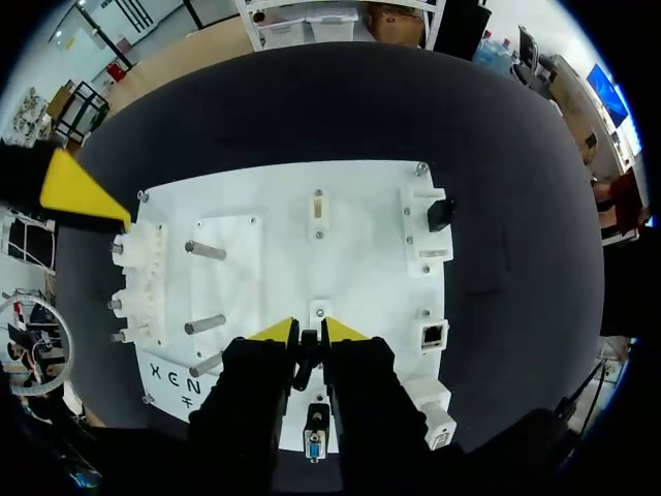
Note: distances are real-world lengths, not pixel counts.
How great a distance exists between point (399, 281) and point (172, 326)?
0.647 feet

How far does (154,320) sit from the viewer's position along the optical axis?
0.500 feet

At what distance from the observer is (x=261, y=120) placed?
19.2cm

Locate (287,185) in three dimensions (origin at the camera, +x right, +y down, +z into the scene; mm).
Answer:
(-24, -44, 169)

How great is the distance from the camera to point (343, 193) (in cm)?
16.3

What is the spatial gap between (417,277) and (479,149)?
0.15 m

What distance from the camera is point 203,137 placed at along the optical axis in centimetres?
19.7

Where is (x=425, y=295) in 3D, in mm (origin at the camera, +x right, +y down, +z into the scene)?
(78, 39, 142)

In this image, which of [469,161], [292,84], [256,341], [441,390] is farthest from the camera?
[292,84]

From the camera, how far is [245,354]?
0.07 meters

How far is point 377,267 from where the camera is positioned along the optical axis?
15.1cm

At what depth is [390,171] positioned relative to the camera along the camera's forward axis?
0.534ft

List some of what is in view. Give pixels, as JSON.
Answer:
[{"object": "thin black plug", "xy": [305, 362]}]

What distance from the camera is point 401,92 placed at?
18.5 cm

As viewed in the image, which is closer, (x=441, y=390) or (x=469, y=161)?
(x=441, y=390)

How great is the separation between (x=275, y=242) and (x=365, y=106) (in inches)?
6.17

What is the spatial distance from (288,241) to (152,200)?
165 mm

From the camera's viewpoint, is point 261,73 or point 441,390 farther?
point 261,73
